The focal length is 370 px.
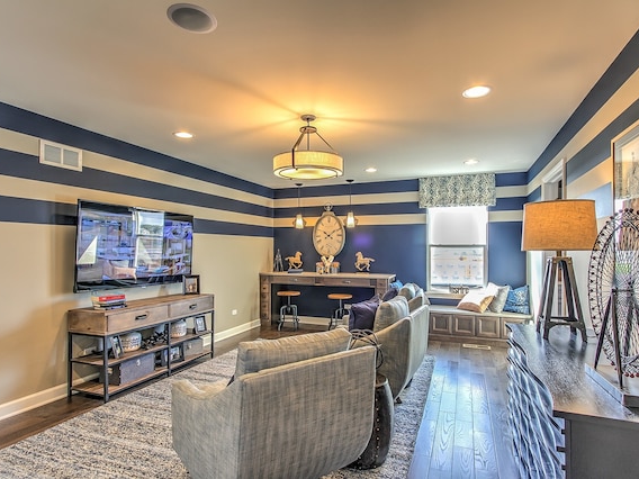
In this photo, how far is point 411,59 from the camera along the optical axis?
2.31m

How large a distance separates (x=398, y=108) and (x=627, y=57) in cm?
152

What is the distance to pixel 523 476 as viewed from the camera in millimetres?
2128

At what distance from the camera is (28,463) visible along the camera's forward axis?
240 cm

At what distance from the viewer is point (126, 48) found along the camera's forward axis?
2227 millimetres

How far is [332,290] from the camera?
6.74 m

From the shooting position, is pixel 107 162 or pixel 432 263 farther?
pixel 432 263

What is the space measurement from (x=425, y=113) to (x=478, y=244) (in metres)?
3.45

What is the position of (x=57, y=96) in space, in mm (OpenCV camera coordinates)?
(-2066, -1135, 2969)

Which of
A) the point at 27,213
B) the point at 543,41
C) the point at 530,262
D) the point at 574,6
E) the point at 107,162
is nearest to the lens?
the point at 574,6

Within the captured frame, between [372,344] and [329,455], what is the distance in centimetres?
89

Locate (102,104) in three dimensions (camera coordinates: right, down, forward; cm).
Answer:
(-180, -113, 311)

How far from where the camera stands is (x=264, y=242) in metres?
7.04

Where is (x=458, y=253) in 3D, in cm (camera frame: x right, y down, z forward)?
(233, 23, 616)

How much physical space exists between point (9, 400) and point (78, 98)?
101 inches

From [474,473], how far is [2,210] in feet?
13.3

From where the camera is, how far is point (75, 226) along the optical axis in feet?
11.9

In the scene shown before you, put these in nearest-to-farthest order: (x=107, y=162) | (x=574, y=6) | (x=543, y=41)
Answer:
(x=574, y=6)
(x=543, y=41)
(x=107, y=162)

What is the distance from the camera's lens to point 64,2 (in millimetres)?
1816

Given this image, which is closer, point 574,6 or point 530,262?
point 574,6

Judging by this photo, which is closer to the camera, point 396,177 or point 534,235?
point 534,235

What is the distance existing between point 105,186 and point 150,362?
1924 mm

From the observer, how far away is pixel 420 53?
224cm
